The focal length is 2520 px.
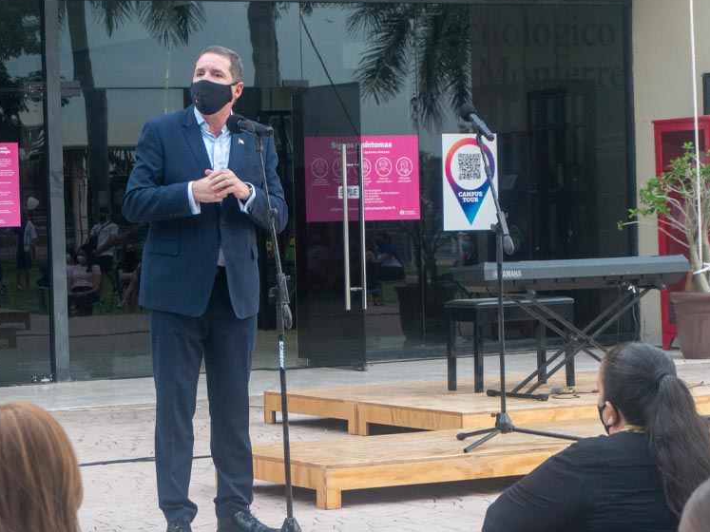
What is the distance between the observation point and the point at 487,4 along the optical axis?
79.9 ft

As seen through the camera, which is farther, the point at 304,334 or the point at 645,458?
the point at 304,334

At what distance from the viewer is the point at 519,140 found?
24.6m

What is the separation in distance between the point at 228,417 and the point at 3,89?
11.7 meters

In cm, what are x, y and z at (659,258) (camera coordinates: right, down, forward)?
(186, -4, 1546)

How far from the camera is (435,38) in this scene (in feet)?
78.7

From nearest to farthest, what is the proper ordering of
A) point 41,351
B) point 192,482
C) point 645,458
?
point 645,458
point 192,482
point 41,351

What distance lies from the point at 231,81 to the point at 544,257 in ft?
50.8

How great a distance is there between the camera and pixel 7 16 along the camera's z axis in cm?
2108

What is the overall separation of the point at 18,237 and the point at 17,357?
1024mm

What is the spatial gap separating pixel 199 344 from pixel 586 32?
1618 cm

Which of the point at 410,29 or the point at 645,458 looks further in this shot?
the point at 410,29

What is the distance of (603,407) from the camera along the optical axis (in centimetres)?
666

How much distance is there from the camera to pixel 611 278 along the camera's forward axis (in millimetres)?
15261

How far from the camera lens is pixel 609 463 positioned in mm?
6289

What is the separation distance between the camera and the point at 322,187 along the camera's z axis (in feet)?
74.0

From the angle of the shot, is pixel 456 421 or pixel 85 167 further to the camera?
pixel 85 167

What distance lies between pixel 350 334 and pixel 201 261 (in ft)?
42.6

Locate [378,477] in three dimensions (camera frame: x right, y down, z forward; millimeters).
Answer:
(104, 921, 10991)

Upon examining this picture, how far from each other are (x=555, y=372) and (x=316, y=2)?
705cm

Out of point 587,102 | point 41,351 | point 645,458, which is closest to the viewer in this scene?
point 645,458

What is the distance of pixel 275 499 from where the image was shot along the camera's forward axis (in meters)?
11.8

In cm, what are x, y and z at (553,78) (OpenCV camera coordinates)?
(196, -186, 2497)
